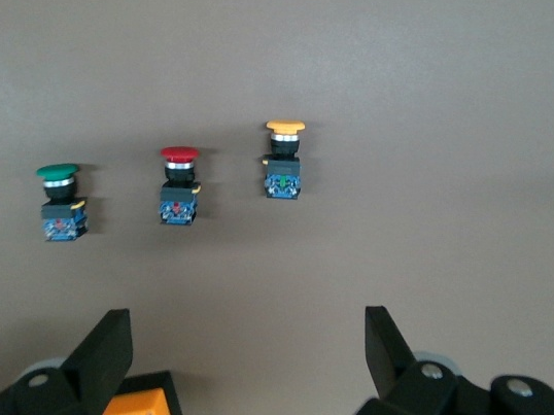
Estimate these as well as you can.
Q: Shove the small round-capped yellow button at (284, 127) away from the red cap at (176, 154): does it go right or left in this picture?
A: Right.
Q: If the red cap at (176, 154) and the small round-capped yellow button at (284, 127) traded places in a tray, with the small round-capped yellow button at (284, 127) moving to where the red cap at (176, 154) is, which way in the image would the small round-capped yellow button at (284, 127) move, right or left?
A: Left.
